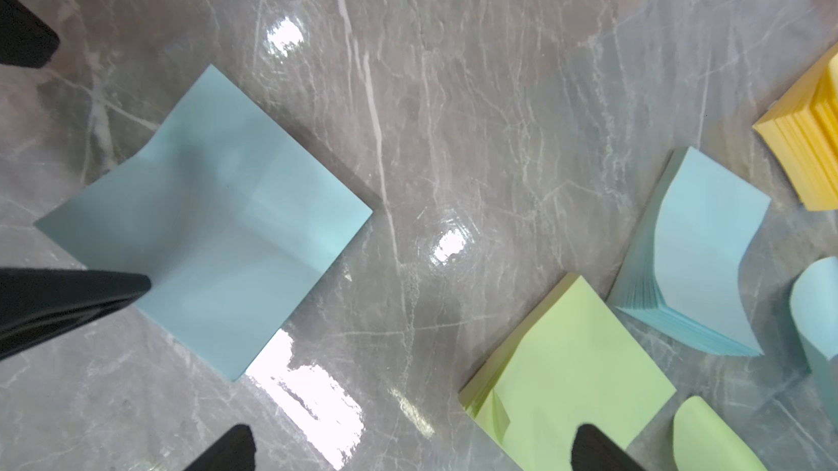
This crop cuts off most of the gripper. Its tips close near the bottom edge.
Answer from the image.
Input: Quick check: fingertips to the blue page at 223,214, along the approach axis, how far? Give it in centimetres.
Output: 5.6 cm
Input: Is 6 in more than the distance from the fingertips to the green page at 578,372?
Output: yes
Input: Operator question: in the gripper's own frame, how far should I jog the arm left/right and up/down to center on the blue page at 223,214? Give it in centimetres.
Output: left 7.3 cm / up 4.1 cm
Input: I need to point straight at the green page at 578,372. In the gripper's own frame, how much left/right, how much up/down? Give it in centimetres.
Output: right 7.4 cm / down 2.9 cm
